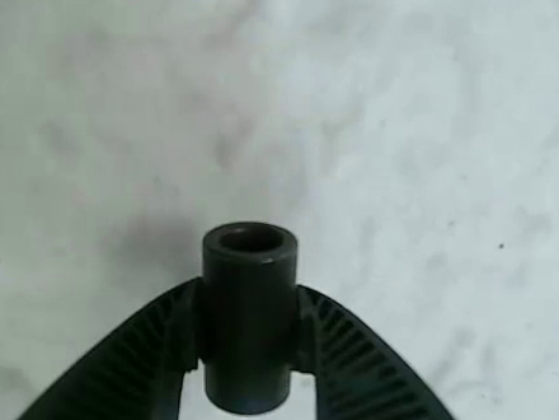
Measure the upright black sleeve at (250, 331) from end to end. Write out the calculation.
Physical span: about 4.1 cm
Endpoints: (250, 222), (250, 414)
Apparent span = 414 - 222 = 192 px
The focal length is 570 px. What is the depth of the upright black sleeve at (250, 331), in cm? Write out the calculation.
Depth = focal length * physical span / apparent span = 570 * 4.1 / 192 = 12.2 cm
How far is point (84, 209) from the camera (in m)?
0.138
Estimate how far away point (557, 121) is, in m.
0.148
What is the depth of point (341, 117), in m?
0.142
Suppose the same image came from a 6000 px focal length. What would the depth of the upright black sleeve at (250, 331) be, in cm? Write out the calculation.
Depth = focal length * physical span / apparent span = 6000 * 4.1 / 192 = 128.1 cm
